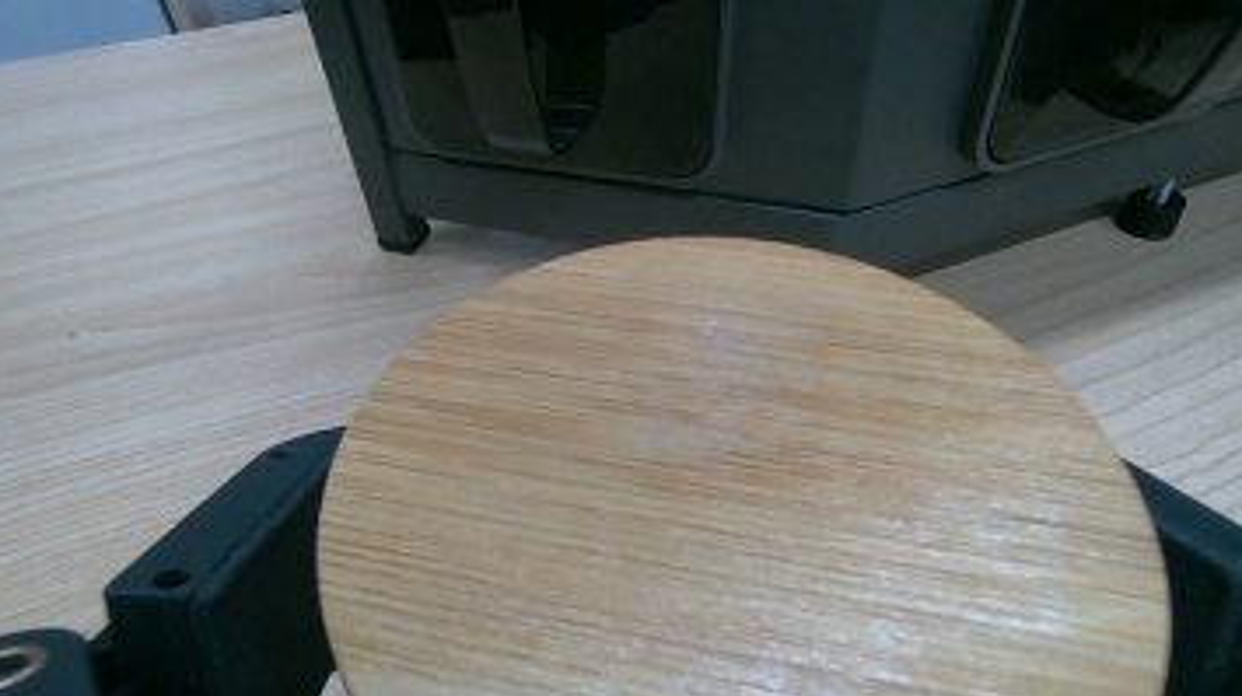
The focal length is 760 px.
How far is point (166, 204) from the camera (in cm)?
28.1
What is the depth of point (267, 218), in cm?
27.3
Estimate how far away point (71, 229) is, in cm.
27.3
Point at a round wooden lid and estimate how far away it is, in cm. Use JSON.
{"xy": [743, 568], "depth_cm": 6.5}
